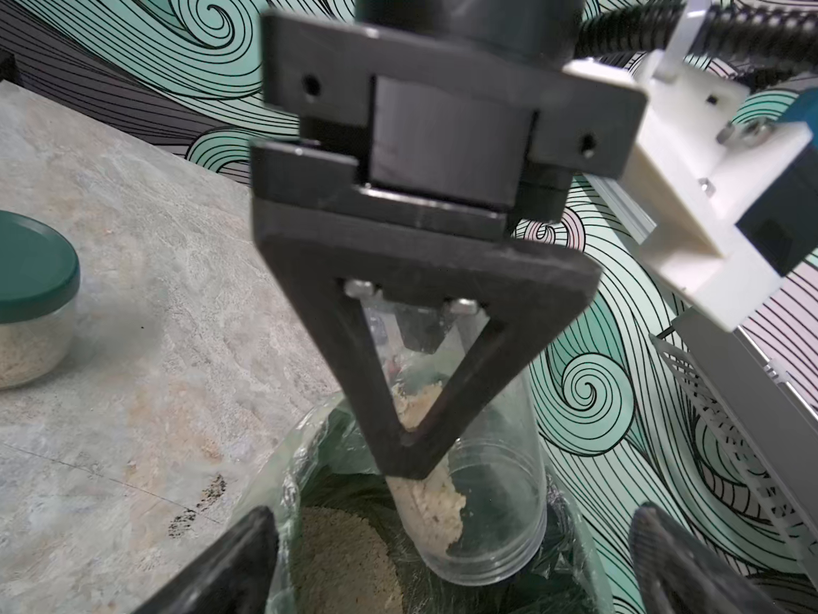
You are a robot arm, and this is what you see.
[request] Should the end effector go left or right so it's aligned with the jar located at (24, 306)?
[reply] left
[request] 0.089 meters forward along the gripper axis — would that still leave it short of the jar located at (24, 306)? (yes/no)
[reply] Yes.
